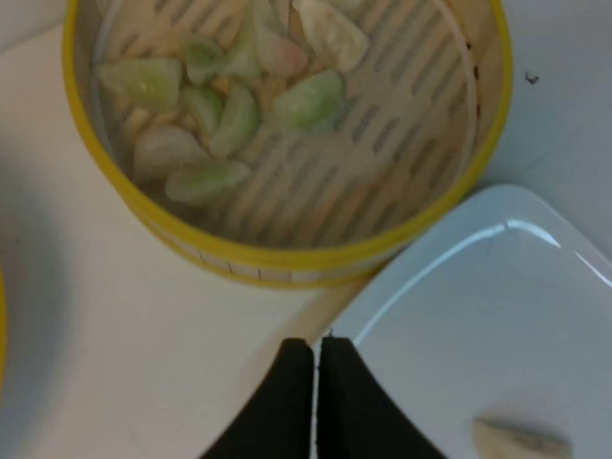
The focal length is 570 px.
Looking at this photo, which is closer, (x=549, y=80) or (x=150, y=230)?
(x=150, y=230)

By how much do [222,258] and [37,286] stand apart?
13.3 centimetres

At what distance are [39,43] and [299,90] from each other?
0.191 metres

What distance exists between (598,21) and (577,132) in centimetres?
10.2

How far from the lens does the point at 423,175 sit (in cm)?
35.7

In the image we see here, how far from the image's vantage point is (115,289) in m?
0.355

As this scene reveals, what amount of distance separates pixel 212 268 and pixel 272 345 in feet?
0.197

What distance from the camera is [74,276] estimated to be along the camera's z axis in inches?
13.99

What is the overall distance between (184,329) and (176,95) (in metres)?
0.141

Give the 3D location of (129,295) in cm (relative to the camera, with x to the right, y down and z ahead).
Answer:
(-10.9, 4.1, 35.4)

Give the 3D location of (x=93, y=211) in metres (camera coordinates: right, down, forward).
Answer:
(-0.136, -0.011, 0.369)

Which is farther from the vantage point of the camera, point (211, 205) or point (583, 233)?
point (583, 233)

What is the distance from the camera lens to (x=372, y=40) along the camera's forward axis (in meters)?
0.384

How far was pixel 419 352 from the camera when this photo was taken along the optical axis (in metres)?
0.352

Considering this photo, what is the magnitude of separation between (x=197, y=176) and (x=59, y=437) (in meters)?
0.168

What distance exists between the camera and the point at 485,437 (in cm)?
34.0

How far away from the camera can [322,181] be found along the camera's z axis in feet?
1.161

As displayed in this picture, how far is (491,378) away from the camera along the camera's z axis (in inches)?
13.88

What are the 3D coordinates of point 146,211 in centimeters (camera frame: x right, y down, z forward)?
(-8.2, -0.9, 29.4)

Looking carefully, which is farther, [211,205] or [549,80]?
[549,80]

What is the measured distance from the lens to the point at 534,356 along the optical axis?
1.180 ft
